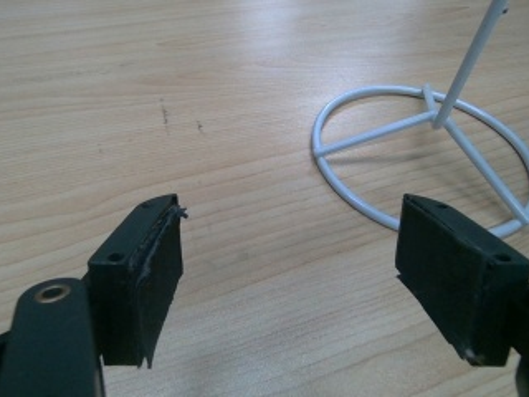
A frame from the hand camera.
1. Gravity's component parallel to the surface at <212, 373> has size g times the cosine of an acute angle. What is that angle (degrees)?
90 deg
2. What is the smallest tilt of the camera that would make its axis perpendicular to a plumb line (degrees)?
50 deg
